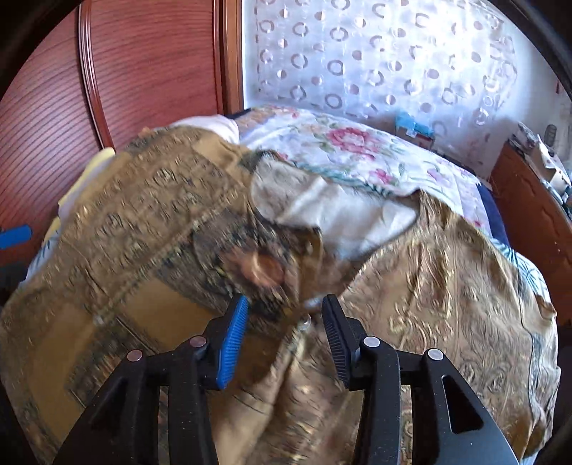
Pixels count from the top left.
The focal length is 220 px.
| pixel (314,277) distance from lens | 16 centimeters |
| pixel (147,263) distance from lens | 16 centimeters |
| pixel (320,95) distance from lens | 150 centimeters |
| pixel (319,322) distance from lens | 14 centimeters |
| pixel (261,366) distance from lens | 12 centimeters |
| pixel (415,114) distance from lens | 127 centimeters |
